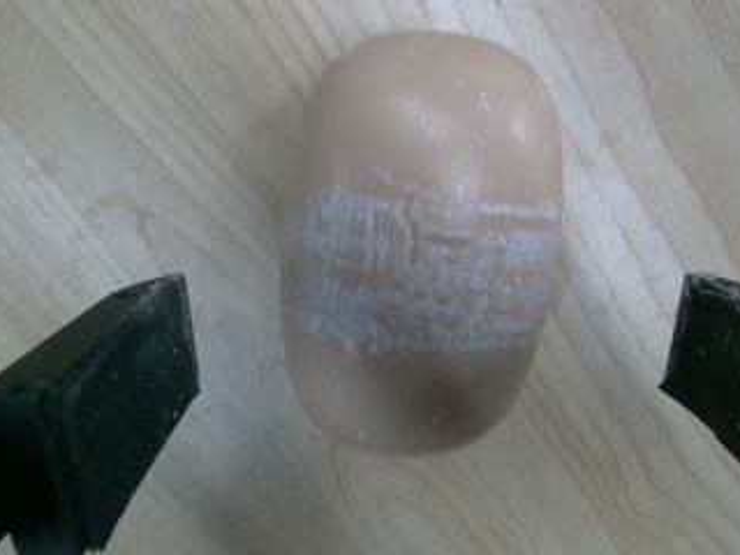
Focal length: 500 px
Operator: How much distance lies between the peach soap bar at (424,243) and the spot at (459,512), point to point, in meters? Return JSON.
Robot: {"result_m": 0.095}
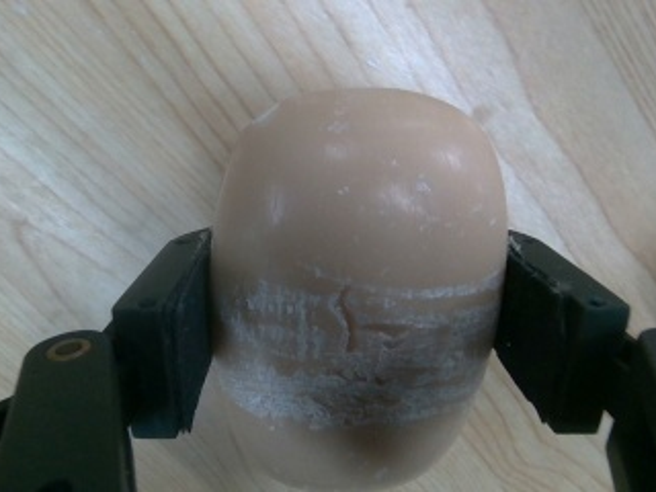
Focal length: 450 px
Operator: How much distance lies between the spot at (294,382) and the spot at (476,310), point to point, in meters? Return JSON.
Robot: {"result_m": 0.033}
